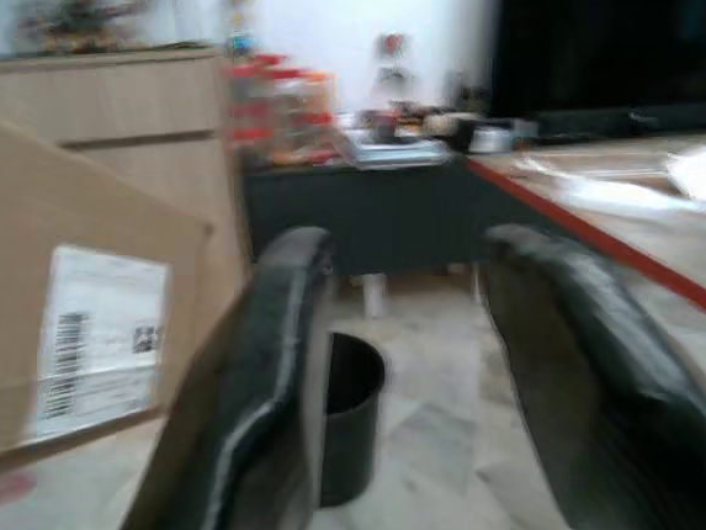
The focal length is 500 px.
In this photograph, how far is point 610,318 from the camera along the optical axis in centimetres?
6.3

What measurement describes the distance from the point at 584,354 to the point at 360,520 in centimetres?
101.9

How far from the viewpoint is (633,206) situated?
47.0 cm

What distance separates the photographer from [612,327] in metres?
0.062

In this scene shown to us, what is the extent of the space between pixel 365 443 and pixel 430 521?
0.648 ft

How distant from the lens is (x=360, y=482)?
0.984 meters

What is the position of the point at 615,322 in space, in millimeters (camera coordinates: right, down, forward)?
(33, 7, 62)

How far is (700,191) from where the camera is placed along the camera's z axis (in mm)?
471

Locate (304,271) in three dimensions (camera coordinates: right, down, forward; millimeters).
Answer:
(-7, 1, 72)

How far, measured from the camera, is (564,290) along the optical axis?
68 millimetres

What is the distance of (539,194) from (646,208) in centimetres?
10.9

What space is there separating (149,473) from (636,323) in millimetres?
62

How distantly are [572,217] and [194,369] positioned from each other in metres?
0.482

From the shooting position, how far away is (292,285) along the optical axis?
0.228ft

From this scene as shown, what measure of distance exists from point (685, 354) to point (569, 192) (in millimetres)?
501

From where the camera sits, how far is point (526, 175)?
0.595 meters

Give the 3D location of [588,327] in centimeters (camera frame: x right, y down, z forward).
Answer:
(3.0, 0.8, 6.3)

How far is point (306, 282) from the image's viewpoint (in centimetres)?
7.0
